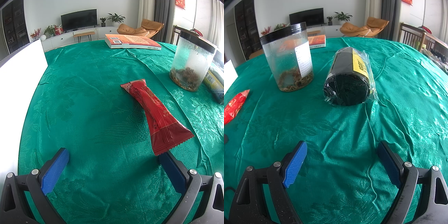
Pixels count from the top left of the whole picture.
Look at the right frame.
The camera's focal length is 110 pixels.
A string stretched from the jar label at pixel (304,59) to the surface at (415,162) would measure 22.1 cm.
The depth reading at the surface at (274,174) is 5.7 cm.
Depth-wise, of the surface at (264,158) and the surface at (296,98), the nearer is the surface at (264,158).
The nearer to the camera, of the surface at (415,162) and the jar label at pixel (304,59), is the surface at (415,162).
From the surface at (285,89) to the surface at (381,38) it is 266.7 cm.
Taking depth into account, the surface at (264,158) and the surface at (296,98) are 10.9 cm apart.
